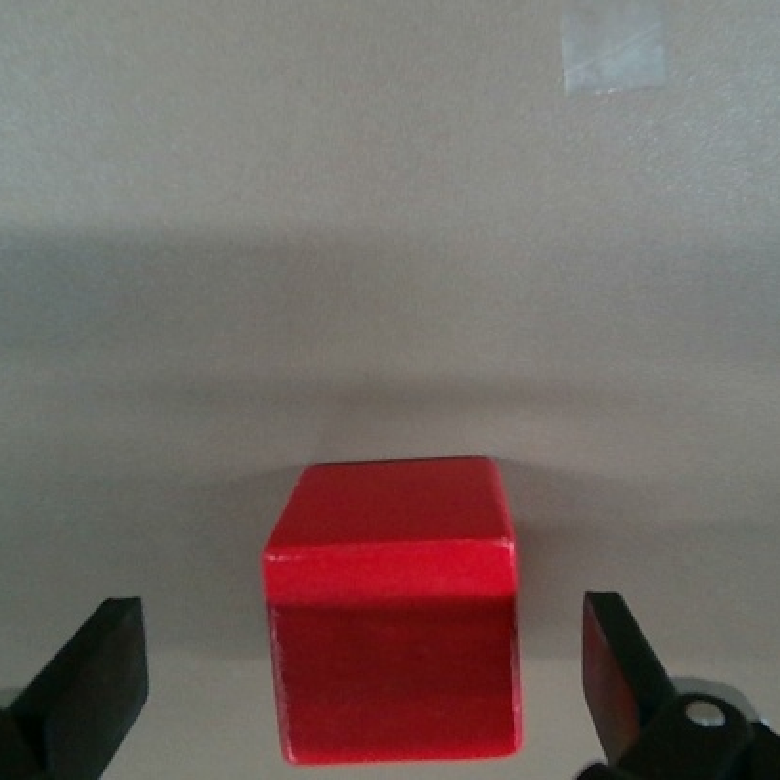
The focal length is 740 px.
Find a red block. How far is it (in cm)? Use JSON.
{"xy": [390, 555], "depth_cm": 14.1}
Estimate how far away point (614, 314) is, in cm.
18.2
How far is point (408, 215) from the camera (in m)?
0.179
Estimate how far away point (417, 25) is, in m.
0.172
